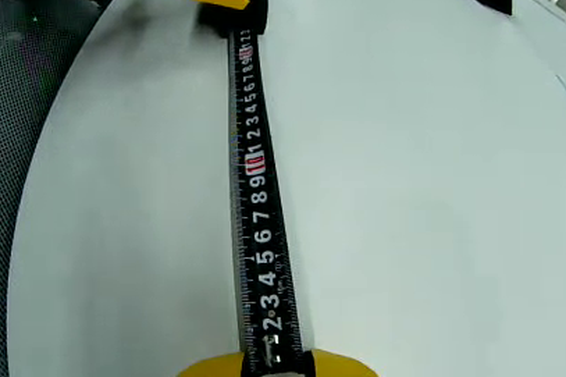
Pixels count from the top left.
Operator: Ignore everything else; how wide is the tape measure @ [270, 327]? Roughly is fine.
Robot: 2 centimetres.
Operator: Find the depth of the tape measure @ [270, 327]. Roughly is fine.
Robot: 11 centimetres.
